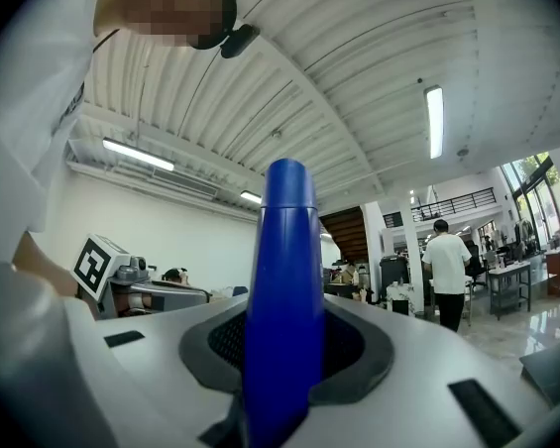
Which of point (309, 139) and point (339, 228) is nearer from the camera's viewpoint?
point (309, 139)

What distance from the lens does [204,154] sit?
2.010 metres

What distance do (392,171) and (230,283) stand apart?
436.9 cm

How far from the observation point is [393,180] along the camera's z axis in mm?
2646

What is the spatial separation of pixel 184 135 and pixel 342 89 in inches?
81.90

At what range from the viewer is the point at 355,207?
3785 mm

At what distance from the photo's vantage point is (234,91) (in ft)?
4.028

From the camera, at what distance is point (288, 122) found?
1.617m

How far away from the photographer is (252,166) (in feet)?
8.122

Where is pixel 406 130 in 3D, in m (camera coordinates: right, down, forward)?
(1.720, -1.278, 1.428)

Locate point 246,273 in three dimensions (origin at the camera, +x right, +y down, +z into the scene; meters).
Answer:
(-0.906, 1.313, 3.892)

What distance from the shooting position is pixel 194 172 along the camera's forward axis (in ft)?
8.468

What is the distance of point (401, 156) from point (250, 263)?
13.698ft

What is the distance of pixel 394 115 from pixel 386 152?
2.350 ft

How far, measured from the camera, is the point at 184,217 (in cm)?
307.0

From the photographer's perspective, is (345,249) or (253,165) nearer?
(253,165)

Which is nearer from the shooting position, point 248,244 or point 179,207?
point 179,207
